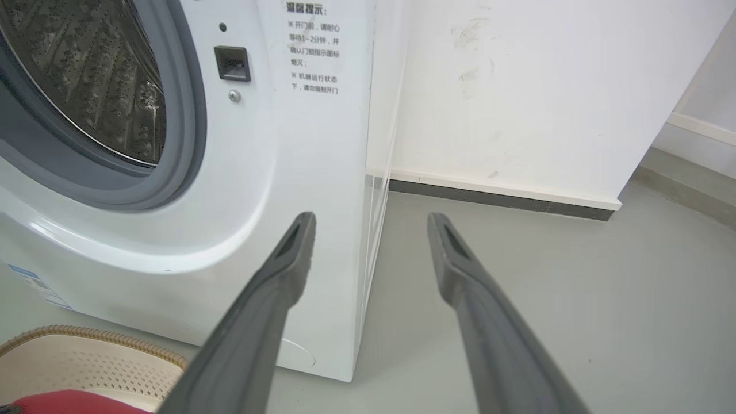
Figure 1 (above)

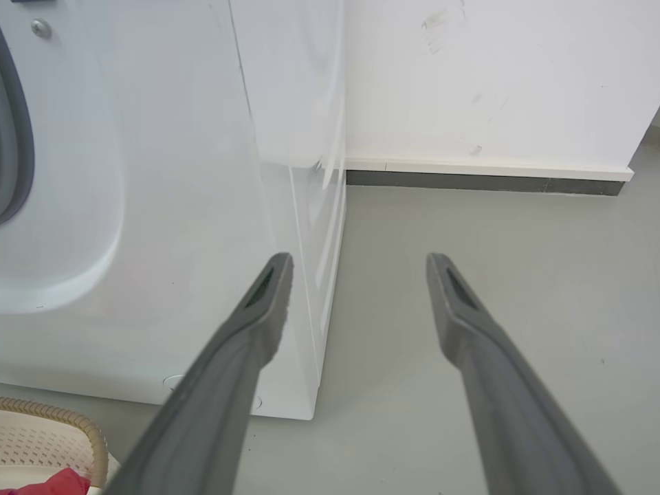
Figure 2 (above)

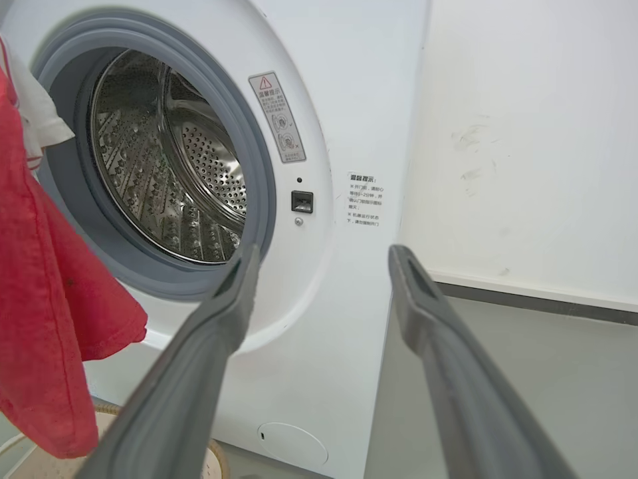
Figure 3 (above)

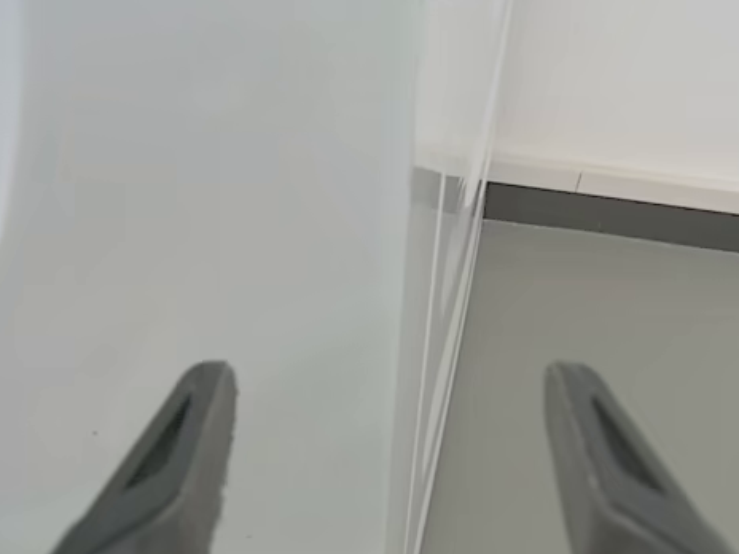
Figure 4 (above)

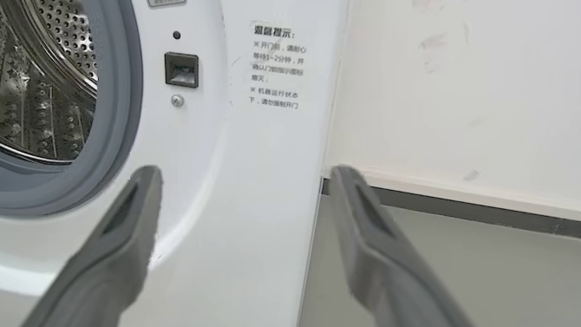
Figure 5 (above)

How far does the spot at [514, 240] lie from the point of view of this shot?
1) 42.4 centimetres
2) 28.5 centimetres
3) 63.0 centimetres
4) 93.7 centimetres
4)
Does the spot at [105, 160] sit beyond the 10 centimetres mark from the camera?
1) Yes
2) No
1)
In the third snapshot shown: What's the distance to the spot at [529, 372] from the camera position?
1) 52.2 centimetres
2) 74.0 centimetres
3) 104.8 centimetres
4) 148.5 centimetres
2)
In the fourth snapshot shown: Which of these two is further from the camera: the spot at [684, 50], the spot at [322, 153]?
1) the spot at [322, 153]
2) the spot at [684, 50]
2)
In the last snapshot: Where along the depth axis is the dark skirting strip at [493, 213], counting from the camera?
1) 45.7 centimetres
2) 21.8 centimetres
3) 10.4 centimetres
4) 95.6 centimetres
4)
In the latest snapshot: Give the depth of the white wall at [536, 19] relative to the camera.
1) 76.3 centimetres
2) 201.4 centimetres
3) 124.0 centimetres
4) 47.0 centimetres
1)
